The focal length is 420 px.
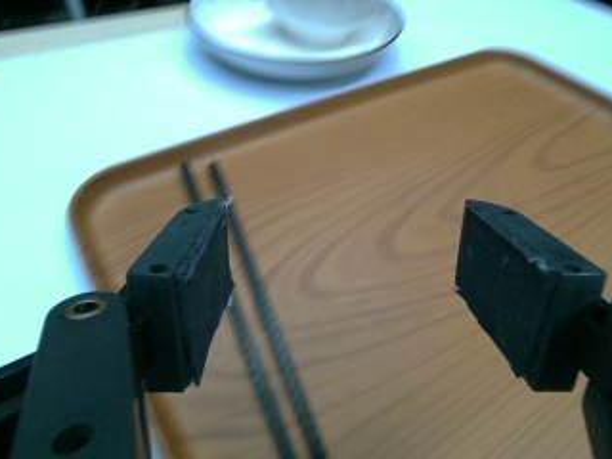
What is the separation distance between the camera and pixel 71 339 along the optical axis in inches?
2.56

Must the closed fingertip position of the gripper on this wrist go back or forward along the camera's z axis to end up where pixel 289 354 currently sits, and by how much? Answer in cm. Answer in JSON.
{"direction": "forward", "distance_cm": 6.4}

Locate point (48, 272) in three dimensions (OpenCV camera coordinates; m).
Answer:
(-0.121, 0.020, 0.197)

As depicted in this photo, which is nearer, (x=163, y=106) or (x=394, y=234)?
(x=394, y=234)

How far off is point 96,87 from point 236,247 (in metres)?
0.190

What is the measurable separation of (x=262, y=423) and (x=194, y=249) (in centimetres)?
10.3

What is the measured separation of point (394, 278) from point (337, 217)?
4.8 centimetres

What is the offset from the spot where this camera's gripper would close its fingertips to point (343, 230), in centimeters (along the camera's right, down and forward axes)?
(0.7, -0.2, 11.2)

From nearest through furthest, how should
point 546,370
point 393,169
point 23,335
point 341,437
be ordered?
point 546,370
point 341,437
point 23,335
point 393,169

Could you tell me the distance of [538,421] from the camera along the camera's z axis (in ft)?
0.533

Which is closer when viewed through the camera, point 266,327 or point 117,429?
point 117,429

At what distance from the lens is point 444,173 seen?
10.28 inches

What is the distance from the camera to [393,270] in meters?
0.208

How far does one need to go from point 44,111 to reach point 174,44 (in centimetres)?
13.1

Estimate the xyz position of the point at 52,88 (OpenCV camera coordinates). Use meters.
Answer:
(-0.182, -0.101, 0.302)

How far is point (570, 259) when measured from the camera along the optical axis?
0.073 m

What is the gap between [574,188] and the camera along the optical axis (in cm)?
25.9

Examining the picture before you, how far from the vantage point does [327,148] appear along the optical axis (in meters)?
0.270

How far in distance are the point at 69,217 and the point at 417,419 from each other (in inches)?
7.21

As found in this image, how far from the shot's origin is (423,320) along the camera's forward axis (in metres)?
0.189

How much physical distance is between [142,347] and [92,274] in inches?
5.16

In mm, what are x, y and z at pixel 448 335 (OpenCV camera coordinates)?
(64, 48, 185)

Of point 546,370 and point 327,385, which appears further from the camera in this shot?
point 327,385

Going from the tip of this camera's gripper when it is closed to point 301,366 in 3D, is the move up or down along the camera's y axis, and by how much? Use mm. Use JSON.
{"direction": "down", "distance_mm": 55}

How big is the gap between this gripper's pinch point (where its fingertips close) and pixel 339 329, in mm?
84

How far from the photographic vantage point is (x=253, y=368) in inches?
6.71

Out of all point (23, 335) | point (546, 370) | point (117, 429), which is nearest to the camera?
point (117, 429)
